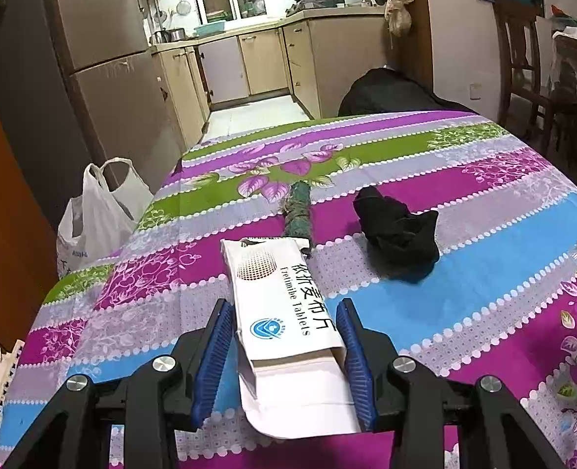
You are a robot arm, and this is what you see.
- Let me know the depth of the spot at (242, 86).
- About 111.0 inches.
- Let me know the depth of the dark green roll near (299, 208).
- About 11.1 inches.
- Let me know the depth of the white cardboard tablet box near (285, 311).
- About 4.6 inches.
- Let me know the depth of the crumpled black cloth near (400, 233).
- About 8.4 inches.
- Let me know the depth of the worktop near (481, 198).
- About 10.9 inches.
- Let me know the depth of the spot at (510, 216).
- About 9.8 inches.
